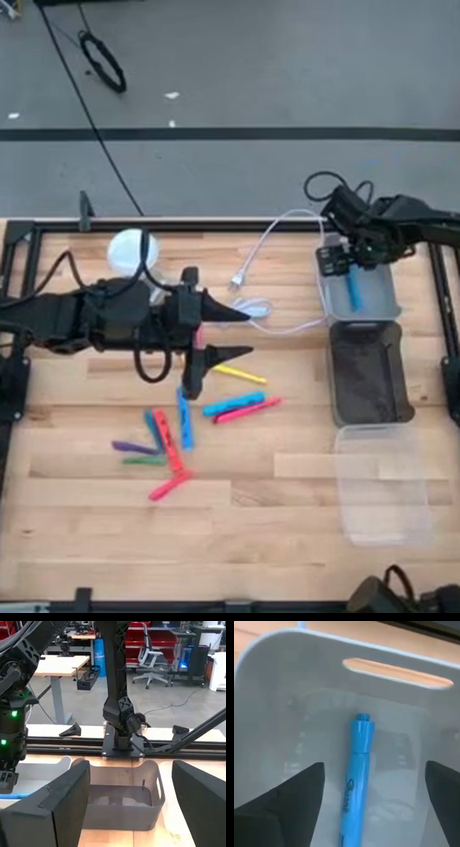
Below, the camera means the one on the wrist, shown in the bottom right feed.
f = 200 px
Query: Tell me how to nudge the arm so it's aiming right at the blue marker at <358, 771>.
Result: Go 1.0 centimeters to the left and 2.0 centimeters down.
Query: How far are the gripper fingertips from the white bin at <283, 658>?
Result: roughly 7.1 centimeters
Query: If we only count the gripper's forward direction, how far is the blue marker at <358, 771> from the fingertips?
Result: Roughly 3.2 centimeters.
